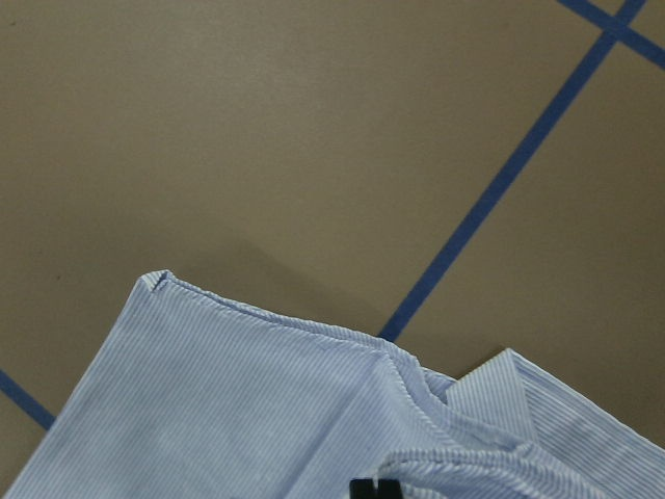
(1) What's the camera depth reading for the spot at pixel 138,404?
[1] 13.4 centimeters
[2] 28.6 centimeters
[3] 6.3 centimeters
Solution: [2]
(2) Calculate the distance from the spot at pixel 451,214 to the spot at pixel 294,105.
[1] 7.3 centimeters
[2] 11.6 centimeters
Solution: [2]
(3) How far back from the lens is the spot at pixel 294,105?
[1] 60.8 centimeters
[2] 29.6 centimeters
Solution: [2]
